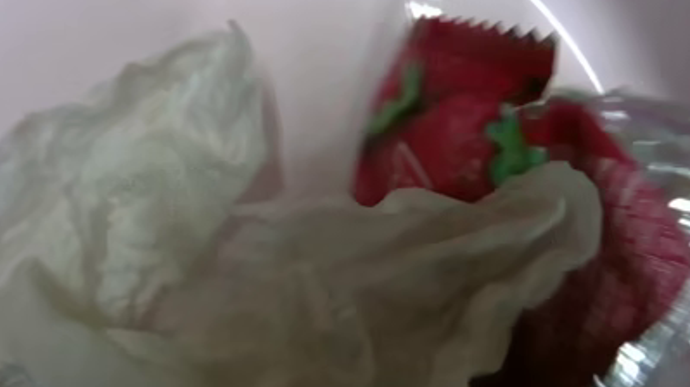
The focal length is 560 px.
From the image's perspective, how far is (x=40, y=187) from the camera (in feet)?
0.330

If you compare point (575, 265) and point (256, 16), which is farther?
point (256, 16)

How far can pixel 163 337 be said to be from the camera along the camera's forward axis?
8.6 cm

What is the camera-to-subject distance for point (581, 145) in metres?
0.084

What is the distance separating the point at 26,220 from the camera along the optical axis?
0.324 ft

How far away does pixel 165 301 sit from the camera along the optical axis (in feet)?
0.302

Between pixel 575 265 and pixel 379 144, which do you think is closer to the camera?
pixel 575 265

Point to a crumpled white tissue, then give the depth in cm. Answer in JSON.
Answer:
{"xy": [210, 310], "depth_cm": 8.9}

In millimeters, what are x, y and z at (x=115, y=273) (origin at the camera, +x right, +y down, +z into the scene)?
(-39, 14, 93)

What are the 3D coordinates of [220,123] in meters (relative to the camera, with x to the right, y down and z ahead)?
(-0.023, -0.013, 0.103)

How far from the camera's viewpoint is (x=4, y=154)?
10.7cm

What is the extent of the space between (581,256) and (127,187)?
0.244 ft

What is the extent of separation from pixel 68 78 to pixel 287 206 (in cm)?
5.4

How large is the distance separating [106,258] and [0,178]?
3.1 centimetres

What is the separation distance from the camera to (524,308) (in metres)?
0.080

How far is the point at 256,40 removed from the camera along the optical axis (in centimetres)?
10.8

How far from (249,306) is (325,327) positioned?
1.3cm
